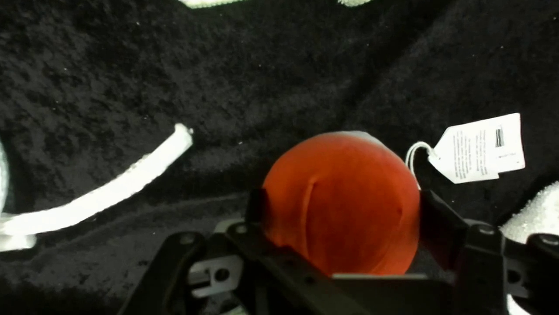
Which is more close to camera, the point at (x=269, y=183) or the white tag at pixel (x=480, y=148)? The point at (x=269, y=183)
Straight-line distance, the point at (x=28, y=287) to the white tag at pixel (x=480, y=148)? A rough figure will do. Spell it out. Thirty centimetres
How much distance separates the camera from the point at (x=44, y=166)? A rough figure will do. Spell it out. Twenty centimetres
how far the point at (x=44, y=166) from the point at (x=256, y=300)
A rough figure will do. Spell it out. Eighteen centimetres
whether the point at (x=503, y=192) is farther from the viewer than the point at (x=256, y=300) Yes
